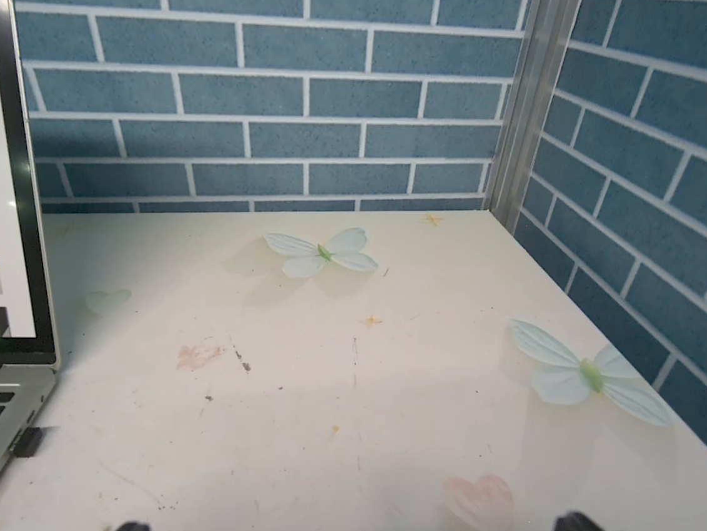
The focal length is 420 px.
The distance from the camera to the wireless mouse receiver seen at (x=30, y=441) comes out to 8.3 in.
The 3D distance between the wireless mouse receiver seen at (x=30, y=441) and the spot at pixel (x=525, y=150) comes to 19.5 in.
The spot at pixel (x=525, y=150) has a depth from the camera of 19.0 in.
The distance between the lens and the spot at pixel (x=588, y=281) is 16.1 in.
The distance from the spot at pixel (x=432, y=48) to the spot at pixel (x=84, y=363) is 15.7 in.
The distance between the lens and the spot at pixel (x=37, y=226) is 9.5 in.
